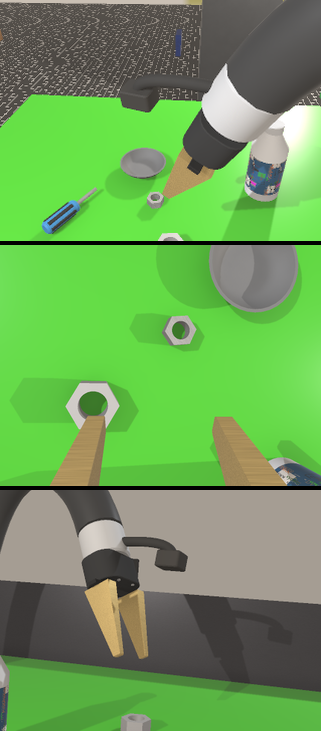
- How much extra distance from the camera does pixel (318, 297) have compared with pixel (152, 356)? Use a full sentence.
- How much farther pixel (318, 297) is than pixel (152, 356) from the camera: 0.038 m.
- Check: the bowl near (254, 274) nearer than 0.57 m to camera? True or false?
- True
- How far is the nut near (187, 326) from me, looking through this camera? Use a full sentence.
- From the viewpoint of this photo, the nut near (187, 326) is 0.241 m away.
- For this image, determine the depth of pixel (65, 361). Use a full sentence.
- Pixel (65, 361) is at a depth of 0.226 m.
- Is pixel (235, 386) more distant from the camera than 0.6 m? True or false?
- False
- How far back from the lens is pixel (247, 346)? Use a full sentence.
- The picture puts pixel (247, 346) at a depth of 0.265 m.
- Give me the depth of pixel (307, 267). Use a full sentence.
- From the lens, pixel (307, 267) is about 0.276 m away.
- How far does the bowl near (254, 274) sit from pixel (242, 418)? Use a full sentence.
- The 3D distance between pixel (242, 418) and the bowl near (254, 274) comes to 0.143 m.
